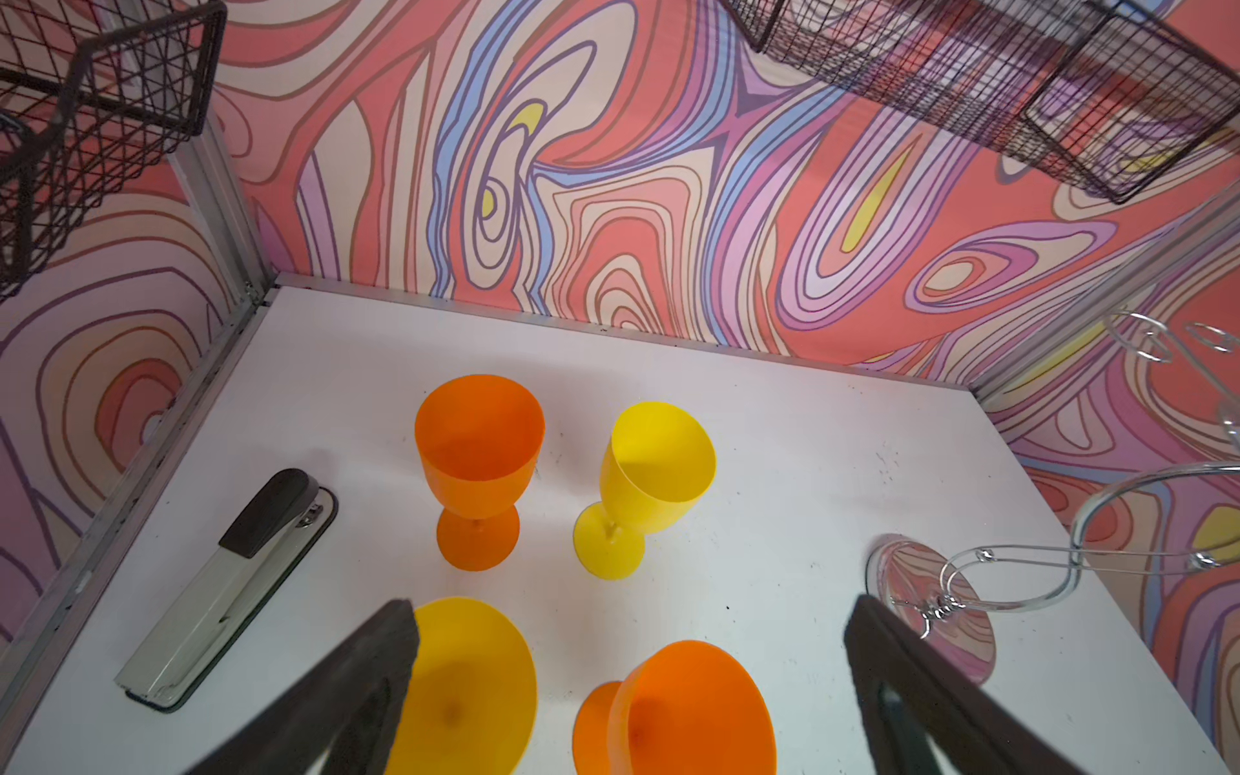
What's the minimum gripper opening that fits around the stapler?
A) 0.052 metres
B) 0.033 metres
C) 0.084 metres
A
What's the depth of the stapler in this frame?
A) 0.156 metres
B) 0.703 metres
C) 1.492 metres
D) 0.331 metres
D
